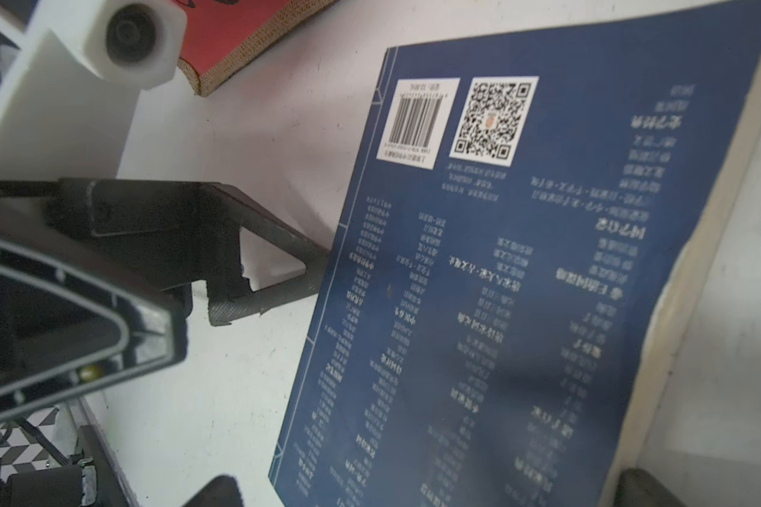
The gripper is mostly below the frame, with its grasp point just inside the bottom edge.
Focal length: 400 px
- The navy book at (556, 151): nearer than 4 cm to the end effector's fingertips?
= no
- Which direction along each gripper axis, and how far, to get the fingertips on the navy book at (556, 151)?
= 4.3 cm to the right, 6.5 cm up and 4.6 cm forward
